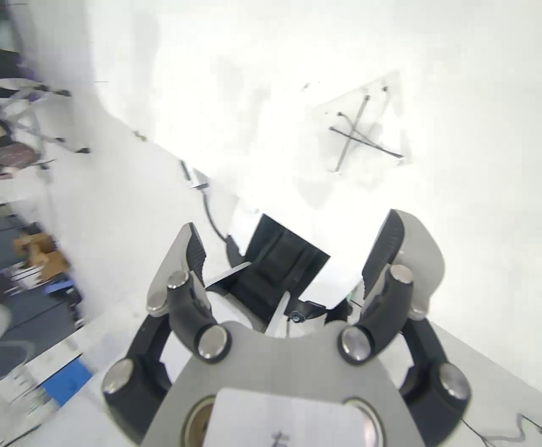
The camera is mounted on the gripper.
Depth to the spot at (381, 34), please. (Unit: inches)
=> 8.1 inches
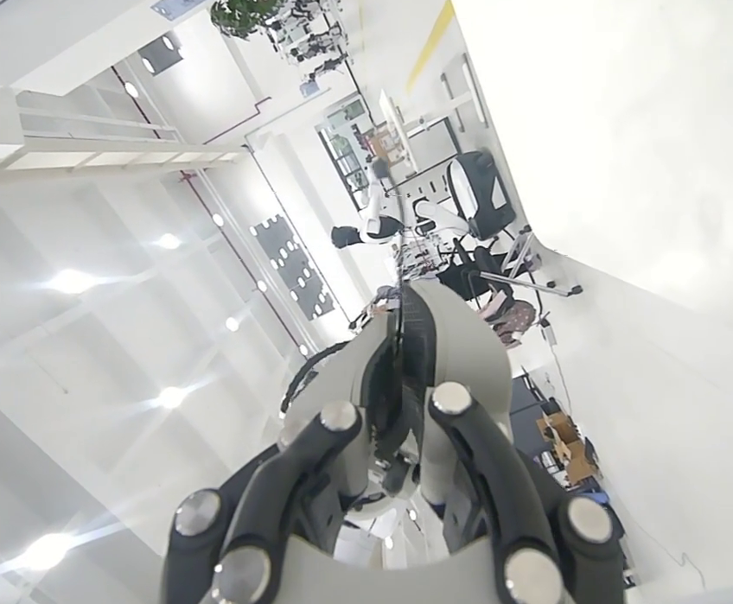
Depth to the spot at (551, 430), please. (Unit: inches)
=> 158.0 inches
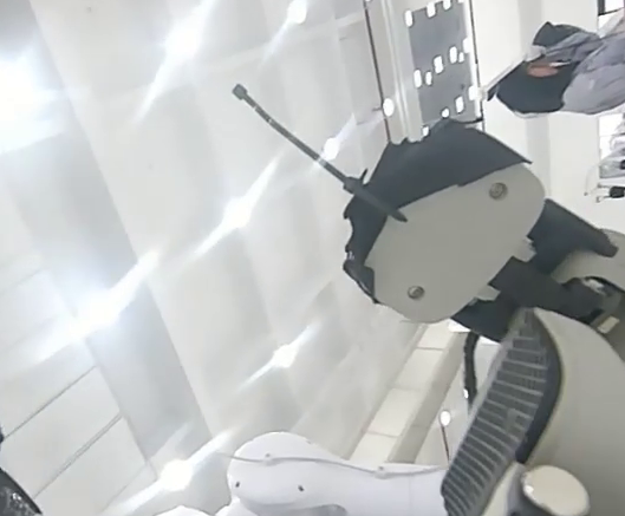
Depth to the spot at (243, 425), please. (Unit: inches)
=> 189.6 inches
